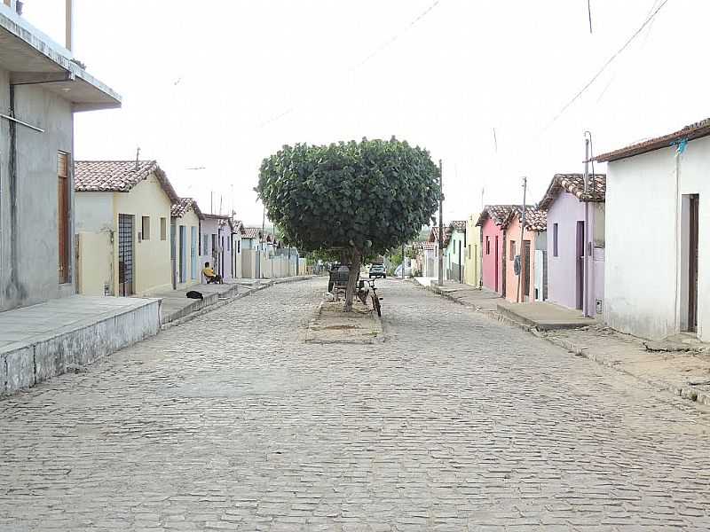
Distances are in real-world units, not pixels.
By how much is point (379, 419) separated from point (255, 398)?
5.79 ft

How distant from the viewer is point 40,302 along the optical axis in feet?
50.5

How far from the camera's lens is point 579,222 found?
76.8ft

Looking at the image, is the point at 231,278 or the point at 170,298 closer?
the point at 170,298

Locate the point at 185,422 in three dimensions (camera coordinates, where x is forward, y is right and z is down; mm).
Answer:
(8070, -1565, 1442)

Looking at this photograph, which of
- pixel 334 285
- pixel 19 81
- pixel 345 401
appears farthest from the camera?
pixel 334 285

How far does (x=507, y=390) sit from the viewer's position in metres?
10.2

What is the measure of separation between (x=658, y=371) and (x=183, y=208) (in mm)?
27186

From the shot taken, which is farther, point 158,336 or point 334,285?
point 334,285

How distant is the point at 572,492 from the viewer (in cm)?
581

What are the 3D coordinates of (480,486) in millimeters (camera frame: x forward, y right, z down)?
(5973, 856, 1503)

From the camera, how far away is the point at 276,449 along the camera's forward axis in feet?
22.9

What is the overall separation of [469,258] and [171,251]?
1922 centimetres

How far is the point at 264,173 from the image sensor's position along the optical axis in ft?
69.2

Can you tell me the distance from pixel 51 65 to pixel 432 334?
28.8 ft

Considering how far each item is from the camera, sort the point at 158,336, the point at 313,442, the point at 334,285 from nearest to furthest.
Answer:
1. the point at 313,442
2. the point at 158,336
3. the point at 334,285

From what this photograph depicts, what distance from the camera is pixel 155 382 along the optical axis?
34.7ft

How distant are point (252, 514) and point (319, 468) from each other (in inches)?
46.9

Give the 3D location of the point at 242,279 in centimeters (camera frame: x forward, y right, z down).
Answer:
(4981, -638, 78)

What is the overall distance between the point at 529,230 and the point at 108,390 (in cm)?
2353

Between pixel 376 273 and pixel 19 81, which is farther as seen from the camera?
pixel 376 273

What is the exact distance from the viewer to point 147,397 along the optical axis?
9.45 meters

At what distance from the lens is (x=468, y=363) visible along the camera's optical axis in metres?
12.7
